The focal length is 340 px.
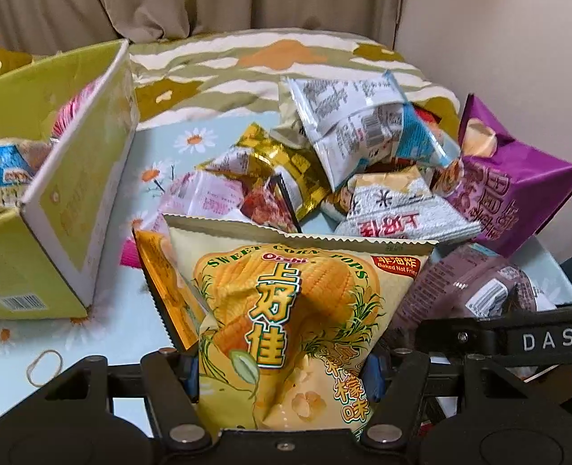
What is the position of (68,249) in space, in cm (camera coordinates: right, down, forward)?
(-15.1, 0.9, 19.5)

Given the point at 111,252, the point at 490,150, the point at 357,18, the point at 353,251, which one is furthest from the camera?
the point at 357,18

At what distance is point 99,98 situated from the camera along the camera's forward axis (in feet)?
0.76

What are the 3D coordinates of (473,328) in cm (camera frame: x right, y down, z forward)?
(8.9, 4.4, 13.5)

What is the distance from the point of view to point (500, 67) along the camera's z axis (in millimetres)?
695

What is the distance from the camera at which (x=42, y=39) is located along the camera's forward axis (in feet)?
3.05

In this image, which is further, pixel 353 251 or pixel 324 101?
pixel 324 101

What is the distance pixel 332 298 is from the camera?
0.10m

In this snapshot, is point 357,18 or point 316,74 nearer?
point 316,74

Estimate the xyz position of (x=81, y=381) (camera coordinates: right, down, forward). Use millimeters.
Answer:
(-60, 42, 76)

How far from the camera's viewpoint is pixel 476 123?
217mm

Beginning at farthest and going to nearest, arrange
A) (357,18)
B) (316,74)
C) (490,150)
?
1. (357,18)
2. (316,74)
3. (490,150)

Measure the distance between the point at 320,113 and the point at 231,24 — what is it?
1.17 m

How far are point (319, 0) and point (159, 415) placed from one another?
1.43 metres

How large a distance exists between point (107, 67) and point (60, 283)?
0.28 m

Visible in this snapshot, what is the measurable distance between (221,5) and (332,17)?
0.45 meters

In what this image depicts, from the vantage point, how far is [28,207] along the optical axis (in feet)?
0.47

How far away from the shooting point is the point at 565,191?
0.17m

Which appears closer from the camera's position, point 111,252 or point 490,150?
point 490,150

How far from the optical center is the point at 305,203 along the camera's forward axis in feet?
0.90

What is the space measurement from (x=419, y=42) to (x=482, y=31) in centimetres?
35.8

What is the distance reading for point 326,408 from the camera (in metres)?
0.09

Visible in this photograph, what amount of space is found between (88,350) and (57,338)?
0.04m
